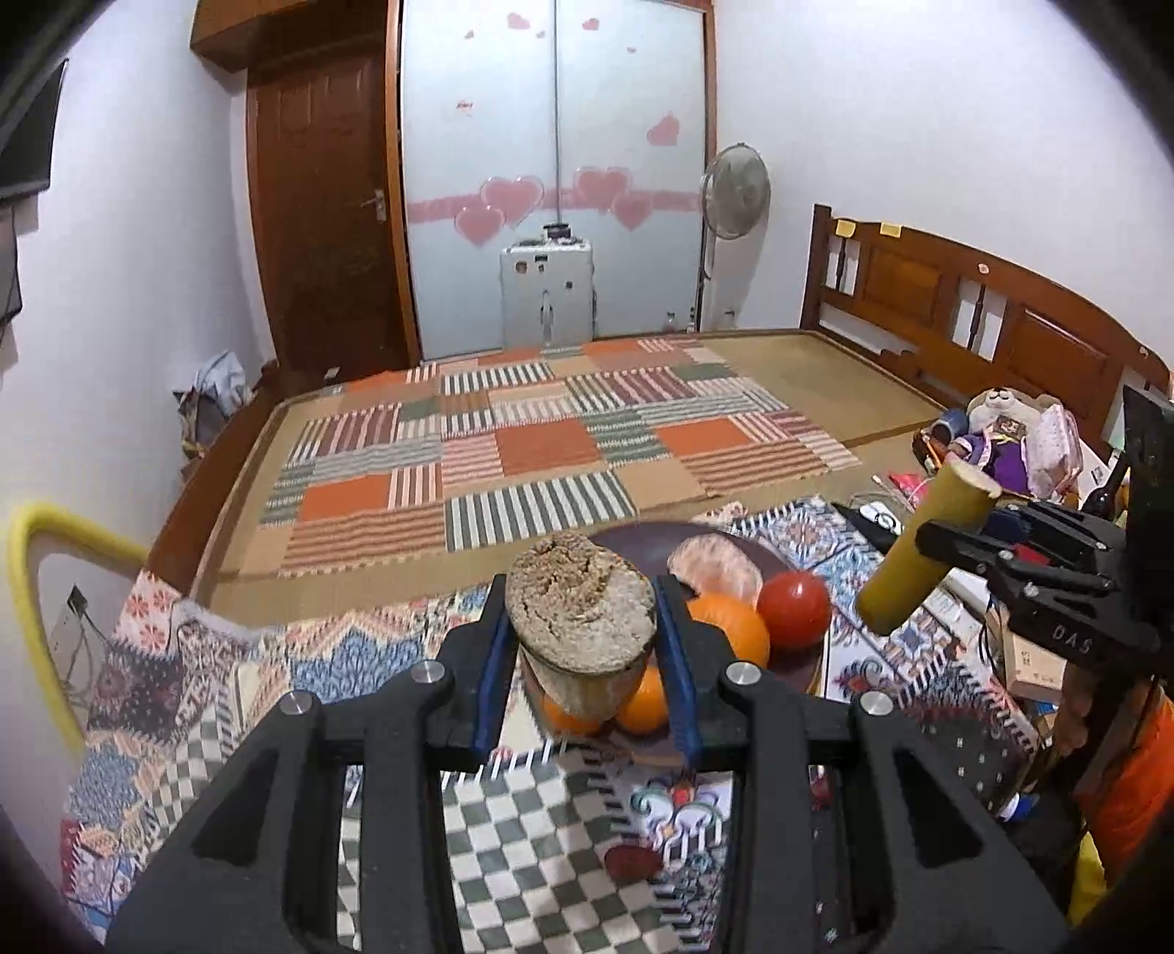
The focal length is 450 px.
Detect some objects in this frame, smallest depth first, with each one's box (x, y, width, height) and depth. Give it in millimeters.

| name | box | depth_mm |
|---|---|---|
| orange fruit | [541, 693, 61, 43] | 200 |
| orange fruit | [616, 664, 52, 71] | 206 |
| orange fruit | [688, 593, 83, 75] | 217 |
| red tomato | [756, 570, 76, 80] | 232 |
| dark brown plate | [523, 521, 300, 243] | 338 |
| striped patchwork mat | [241, 338, 616, 239] | 837 |
| white cabinet | [401, 0, 304, 359] | 1510 |
| brown wooden door | [249, 44, 159, 334] | 1842 |

